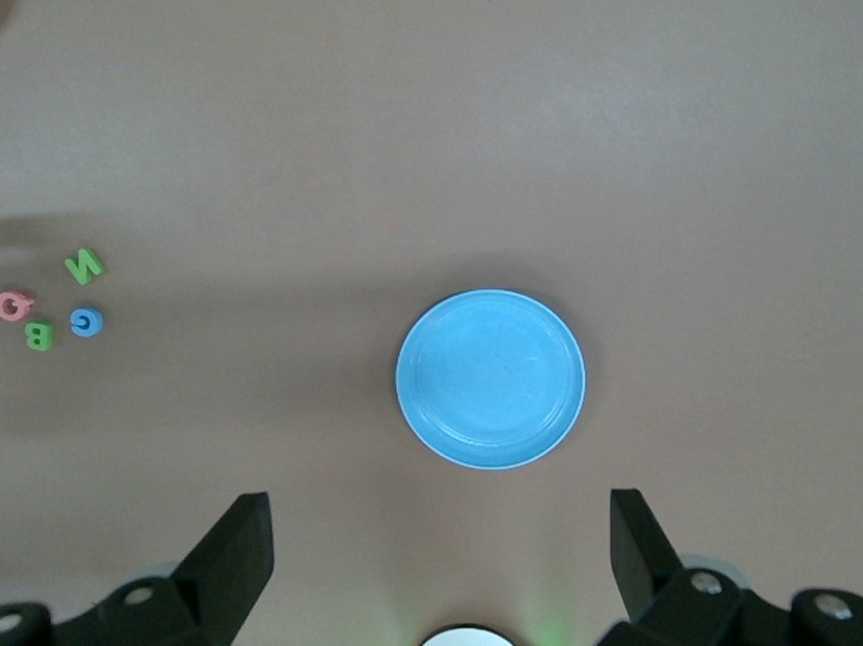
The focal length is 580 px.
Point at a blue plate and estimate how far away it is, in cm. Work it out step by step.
Position in the image: (490, 367)
Edges: (397, 379), (584, 379)
Apparent size = 584 − 397 = 187 px
Actual size ≈ 19.7 cm
Depth = focal length × actual size ÷ apparent size = 580 × 19.7 ÷ 187 = 61.1 cm
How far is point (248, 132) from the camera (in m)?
0.59
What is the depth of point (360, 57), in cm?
57.1
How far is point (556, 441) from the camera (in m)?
0.61
